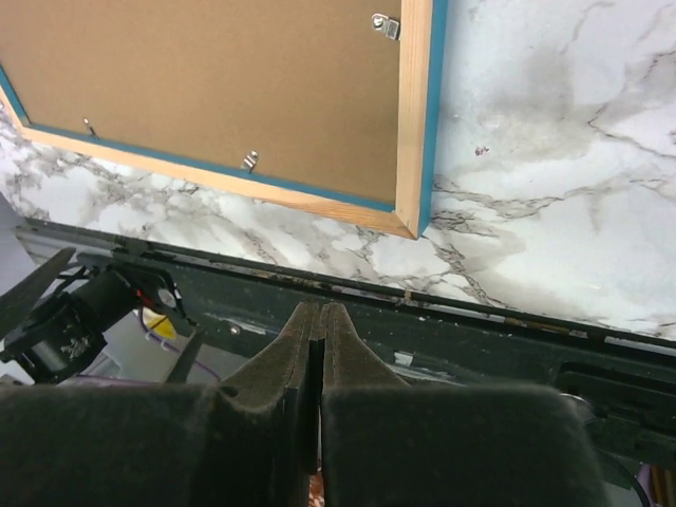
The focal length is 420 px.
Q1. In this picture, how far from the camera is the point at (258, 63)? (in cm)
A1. Approx. 24.6 cm.

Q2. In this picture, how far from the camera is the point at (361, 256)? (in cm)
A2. Approx. 30.6 cm.

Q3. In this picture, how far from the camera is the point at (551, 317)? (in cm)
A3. Approx. 25.4 cm.

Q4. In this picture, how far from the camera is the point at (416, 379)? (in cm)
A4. Approx. 34.9 cm.

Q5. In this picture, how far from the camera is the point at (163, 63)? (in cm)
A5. Approx. 28.5 cm.

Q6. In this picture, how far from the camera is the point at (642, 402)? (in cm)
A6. Approx. 25.1 cm.

